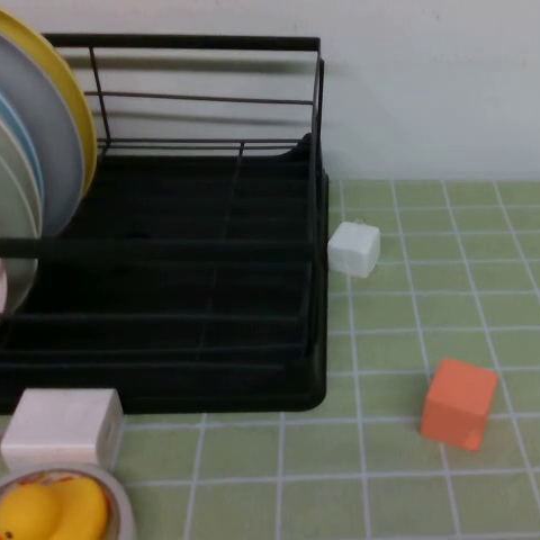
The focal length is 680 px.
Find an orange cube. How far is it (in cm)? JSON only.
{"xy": [459, 403], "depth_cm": 40.4}
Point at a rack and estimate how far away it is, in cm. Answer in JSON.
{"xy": [201, 46], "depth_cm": 57.2}
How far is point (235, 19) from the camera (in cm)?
57.6
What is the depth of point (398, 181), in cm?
64.5
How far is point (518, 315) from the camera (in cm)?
51.4
